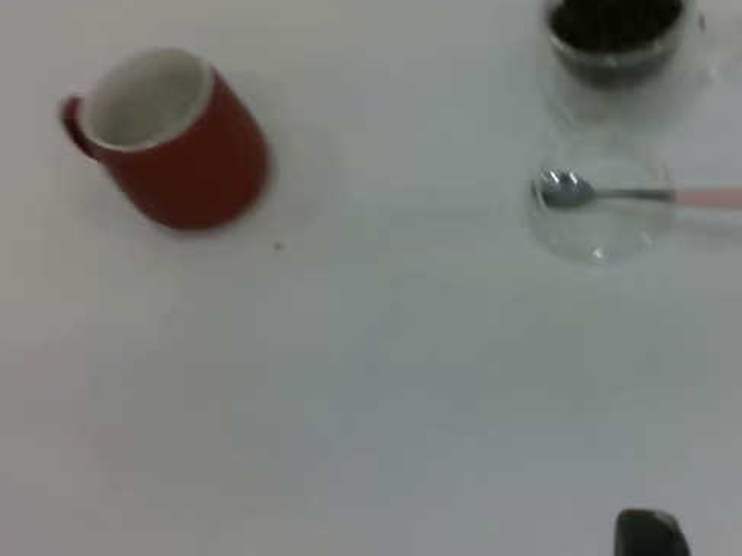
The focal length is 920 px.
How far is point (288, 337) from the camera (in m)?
0.566
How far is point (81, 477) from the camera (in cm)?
54.8
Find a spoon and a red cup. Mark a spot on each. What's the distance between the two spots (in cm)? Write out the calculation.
Spoon: pixel (564, 191), depth ≈ 57.6 cm
Red cup: pixel (163, 122), depth ≈ 56.4 cm
Gap across the image ≈ 24.6 cm
Depth gap = 57.6 - 56.4 = 1.2 cm
Distance = sqrt(gap across the image^2 + depth gap^2) = sqrt(24.6^2 + 1.2^2) = 24.6 cm
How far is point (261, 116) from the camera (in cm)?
65.6
